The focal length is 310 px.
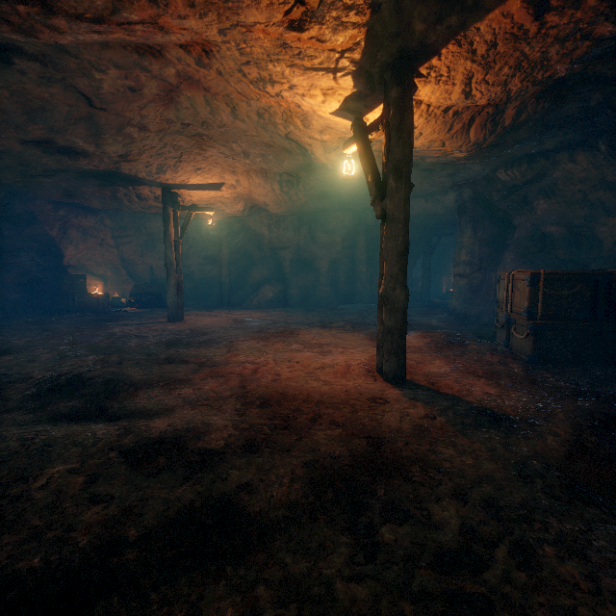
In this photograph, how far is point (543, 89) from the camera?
5.72 m

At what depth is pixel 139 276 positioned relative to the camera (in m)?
19.2

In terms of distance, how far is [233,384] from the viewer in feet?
15.5

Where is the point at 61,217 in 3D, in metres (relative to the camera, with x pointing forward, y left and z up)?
(14.95, 11.98, 4.41)

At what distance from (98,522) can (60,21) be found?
5259 mm

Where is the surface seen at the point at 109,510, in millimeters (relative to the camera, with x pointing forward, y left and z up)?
(2146, 1385, -1412)

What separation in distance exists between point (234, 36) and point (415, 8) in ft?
7.64

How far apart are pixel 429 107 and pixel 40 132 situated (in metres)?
8.06

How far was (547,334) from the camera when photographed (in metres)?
5.64

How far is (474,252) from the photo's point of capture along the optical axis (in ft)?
40.2

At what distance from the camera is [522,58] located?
440cm

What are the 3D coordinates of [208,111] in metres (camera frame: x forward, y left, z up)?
(7.05, 2.28, 4.50)

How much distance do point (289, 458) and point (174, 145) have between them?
9.12 meters

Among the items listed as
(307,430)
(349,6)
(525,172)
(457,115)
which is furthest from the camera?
(525,172)

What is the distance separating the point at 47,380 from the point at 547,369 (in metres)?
8.31

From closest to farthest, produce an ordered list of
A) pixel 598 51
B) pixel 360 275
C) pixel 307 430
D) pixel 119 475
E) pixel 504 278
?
pixel 119 475, pixel 307 430, pixel 598 51, pixel 504 278, pixel 360 275

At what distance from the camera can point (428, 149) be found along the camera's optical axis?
7.12 meters

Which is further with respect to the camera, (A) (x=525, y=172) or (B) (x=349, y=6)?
(A) (x=525, y=172)

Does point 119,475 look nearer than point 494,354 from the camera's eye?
Yes

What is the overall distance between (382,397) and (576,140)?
29.2 ft

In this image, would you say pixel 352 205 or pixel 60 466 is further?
pixel 352 205

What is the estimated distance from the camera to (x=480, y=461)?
2754mm

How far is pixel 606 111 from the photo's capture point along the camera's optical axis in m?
6.58
